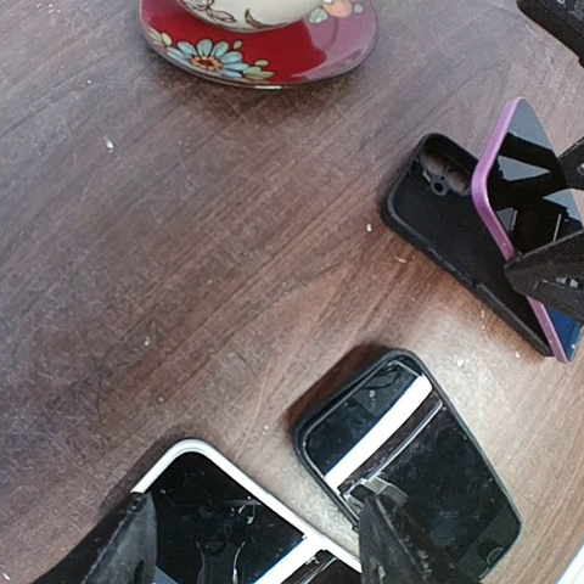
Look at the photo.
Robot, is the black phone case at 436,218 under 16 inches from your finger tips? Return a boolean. true
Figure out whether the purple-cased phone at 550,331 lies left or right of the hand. right
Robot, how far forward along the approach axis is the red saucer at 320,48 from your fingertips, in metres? 0.209 metres
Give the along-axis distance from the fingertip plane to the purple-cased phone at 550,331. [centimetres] 10.0 centimetres
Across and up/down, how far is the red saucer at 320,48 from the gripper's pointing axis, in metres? right 0.039 metres; up 0.143 metres
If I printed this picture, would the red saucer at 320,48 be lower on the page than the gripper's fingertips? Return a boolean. false
